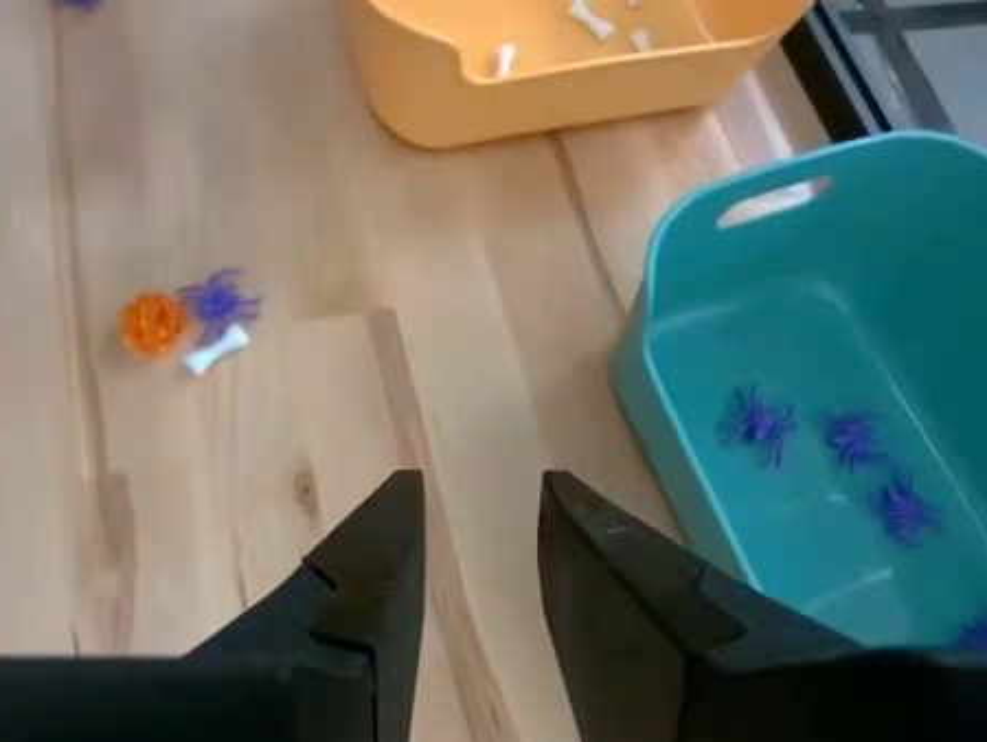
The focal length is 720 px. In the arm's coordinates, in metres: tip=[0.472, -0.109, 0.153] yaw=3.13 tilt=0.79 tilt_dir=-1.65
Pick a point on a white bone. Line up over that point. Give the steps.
White bone: at (200, 361)
Going straight down, the gripper lands at: (428, 624)
Offset right in the picture ≈ -0.087 m
Offset up in the picture ≈ 0.093 m
Picture right, in the arm's axes = (cos(yaw), sin(yaw)) = (cos(3.13), sin(3.13)) = (-1.000, 0.012)
Picture up, in the arm's axes = (-sin(yaw), cos(yaw)) = (-0.012, -1.000)
Move = offset right × picture right + offset up × picture up = -0.087 × (-1.000, 0.012) + 0.093 × (-0.012, -1.000) = (0.086, -0.094) m
Target = tip + move = (0.472, -0.109) + (0.086, -0.094) = (0.558, -0.203) m
Length of the move = √(0.086² + (-0.094)²) = 0.127 m
Lined up before moving (within 0.02 m)? 0.127 ≥ 0.02, so no
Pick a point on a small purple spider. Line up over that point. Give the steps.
Small purple spider: at (906, 514)
Going straight down, the gripper lands at: (428, 624)
Offset right in the picture ≈ 0.185 m
Offset up in the picture ≈ 0.040 m
Picture right, in the arm's axes = (cos(yaw), sin(yaw)) = (cos(3.13), sin(3.13)) = (-1.000, 0.012)
Picture up, in the arm's axes = (-sin(yaw), cos(yaw)) = (-0.012, -1.000)
Move = offset right × picture right + offset up × picture up = 0.185 × (-1.000, 0.012) + 0.040 × (-0.012, -1.000) = (-0.185, -0.038) m
Target = tip + move = (0.472, -0.109) + (-0.185, -0.038) = (0.287, -0.147) m
Length of the move = √((-0.185)² + (-0.038)²) = 0.189 m
Lined up before moving (within 0.02 m)? 0.189 ≥ 0.02, so no
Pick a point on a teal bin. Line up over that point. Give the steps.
Teal bin: at (902, 304)
Going straight down, the gripper lands at: (428, 624)
Offset right in the picture ≈ 0.191 m
Offset up in the picture ≈ 0.121 m
Picture right, in the arm's axes = (cos(yaw), sin(yaw)) = (cos(3.13), sin(3.13)) = (-1.000, 0.012)
Picture up, in the arm's axes = (-sin(yaw), cos(yaw)) = (-0.012, -1.000)
Move = offset right × picture right + offset up × picture up = 0.191 × (-1.000, 0.012) + 0.121 × (-0.012, -1.000) = (-0.192, -0.119) m
Target = tip + move = (0.472, -0.109) + (-0.192, -0.119) = (0.280, -0.228) m
Length of the move = √((-0.192)² + (-0.119)²) = 0.226 m
Lined up before moving (within 0.02 m)? 0.226 ≥ 0.02, so no
